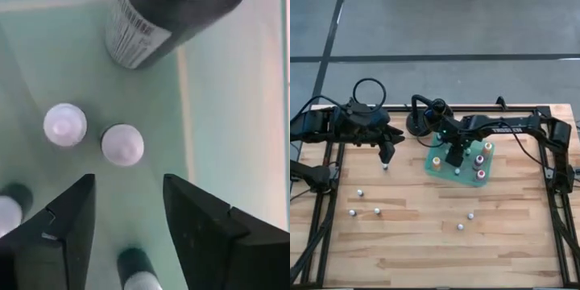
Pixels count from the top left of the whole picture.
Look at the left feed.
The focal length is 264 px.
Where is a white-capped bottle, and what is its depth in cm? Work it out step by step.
Location: (121, 144)
Opposite edges: (122, 124), (122, 166)
Span in pixels = 166 − 124 = 42 px
Real span ≈ 1.7 cm
Depth = focal length × real span ÷ span in pixels = 264 × 1.7 ÷ 42 = 10.7 cm
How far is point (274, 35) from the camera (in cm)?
14.6
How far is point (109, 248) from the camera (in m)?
0.149
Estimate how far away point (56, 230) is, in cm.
6.3
